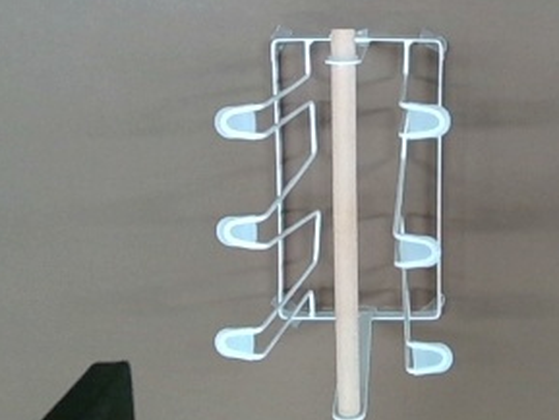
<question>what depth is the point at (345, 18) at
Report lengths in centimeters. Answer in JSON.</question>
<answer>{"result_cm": 57.2}</answer>
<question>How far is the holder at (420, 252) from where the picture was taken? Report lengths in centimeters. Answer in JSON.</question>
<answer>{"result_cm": 44.9}</answer>
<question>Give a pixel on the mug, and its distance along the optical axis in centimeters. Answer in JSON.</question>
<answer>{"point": null, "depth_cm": null}</answer>
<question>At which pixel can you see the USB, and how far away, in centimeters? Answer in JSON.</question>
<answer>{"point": null, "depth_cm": null}</answer>
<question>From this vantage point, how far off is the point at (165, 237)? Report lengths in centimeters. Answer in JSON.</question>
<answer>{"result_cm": 64.4}</answer>
